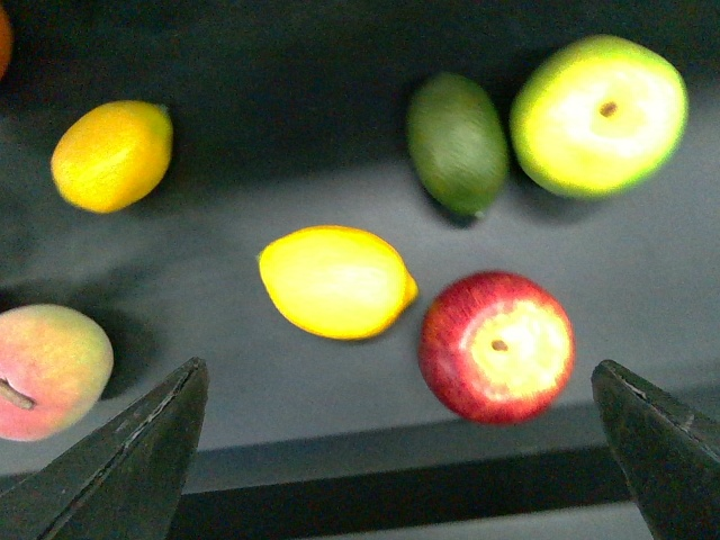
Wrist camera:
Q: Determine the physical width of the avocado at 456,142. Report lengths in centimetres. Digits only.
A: 5.2
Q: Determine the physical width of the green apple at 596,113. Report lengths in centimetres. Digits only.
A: 8.1
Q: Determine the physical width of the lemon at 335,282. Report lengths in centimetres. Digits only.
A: 7.7
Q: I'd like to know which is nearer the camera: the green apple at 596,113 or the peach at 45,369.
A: green apple
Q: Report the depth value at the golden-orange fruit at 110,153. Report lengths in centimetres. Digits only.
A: 27.4
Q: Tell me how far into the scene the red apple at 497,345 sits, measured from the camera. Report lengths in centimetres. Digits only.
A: 21.8
